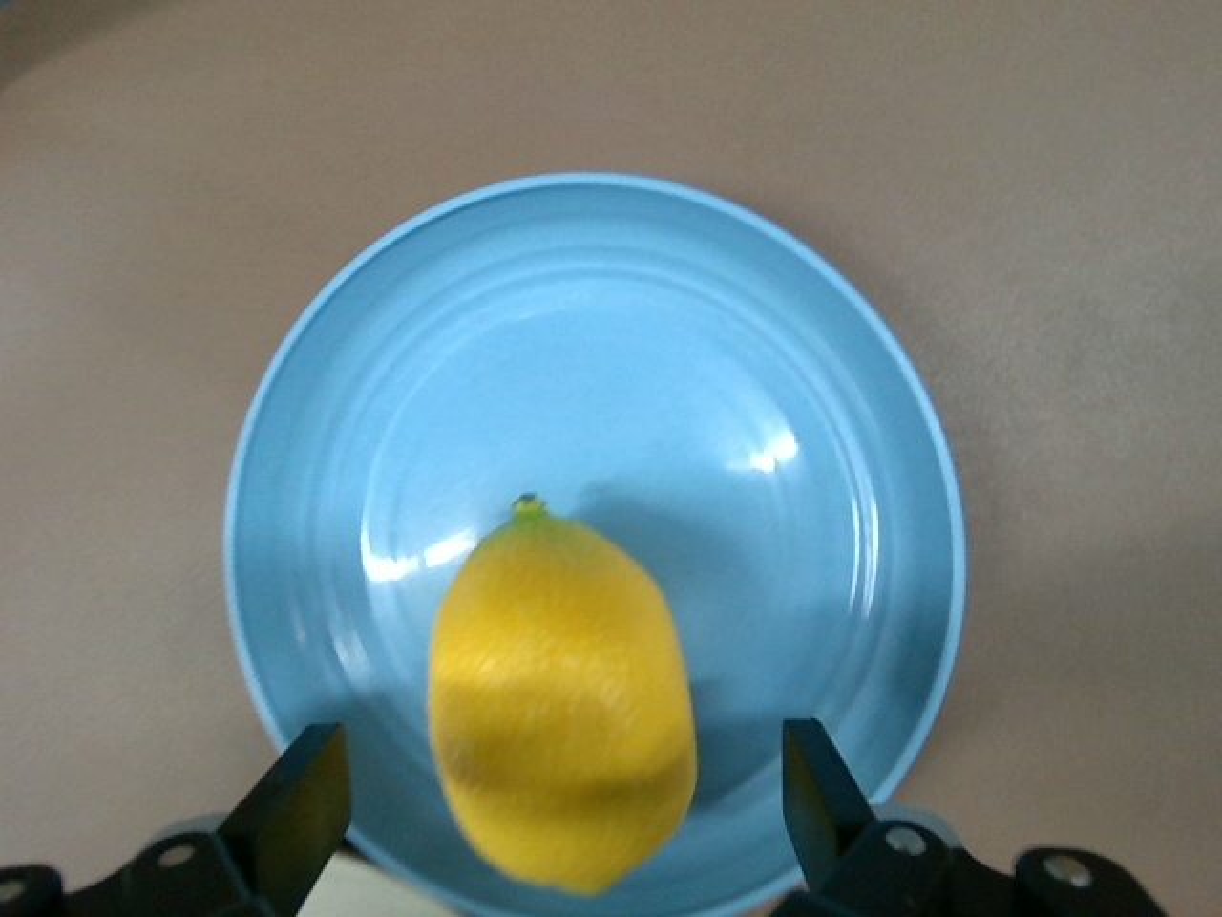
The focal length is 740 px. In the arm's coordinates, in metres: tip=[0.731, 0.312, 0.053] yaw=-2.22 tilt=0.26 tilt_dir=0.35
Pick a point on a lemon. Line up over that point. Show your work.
Lemon: pixel (562, 702)
Going straight down, the gripper lands at: (567, 730)
Offset right in the image ≈ 0.002 m
Offset up in the image ≈ 0.010 m
Image right, in the arm's axes = (cos(yaw), sin(yaw)) = (cos(-2.22), sin(-2.22)) = (-0.605, -0.797)
Image up, in the arm's axes = (-sin(yaw), cos(yaw)) = (0.797, -0.605)
Move = offset right * image right + offset up * image up = 0.002 * (-0.605, -0.797) + 0.010 * (0.797, -0.605) = (0.007, -0.008) m
Target = tip + move = (0.731, 0.312) + (0.007, -0.008) = (0.738, 0.304) m
Distance to move = sqrt(0.007^2 + (-0.008)^2) = 0.011 m
Lined up before the move (within 0.02 m)? 0.011 < 0.02, so yes
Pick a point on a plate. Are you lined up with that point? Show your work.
Plate: pixel (839, 346)
Going straight down, the gripper lands at: (567, 730)
Offset right in the image ≈ 0.062 m
Offset up in the image ≈ 0.089 m
Image right, in the arm's axes = (cos(yaw), sin(yaw)) = (cos(-2.22), sin(-2.22)) = (-0.605, -0.797)
Image up, in the arm's axes = (-sin(yaw), cos(yaw)) = (0.797, -0.605)
Move = offset right * image right + offset up * image up = 0.062 * (-0.605, -0.797) + 0.089 * (0.797, -0.605) = (0.033, -0.103) m
Target = tip + move = (0.731, 0.312) + (0.033, -0.103) = (0.764, 0.209) m
Distance to move = sqrt(0.033^2 + (-0.103)^2) = 0.108 m
Lined up (within 0.02 m)? 0.108 >= 0.02, so no
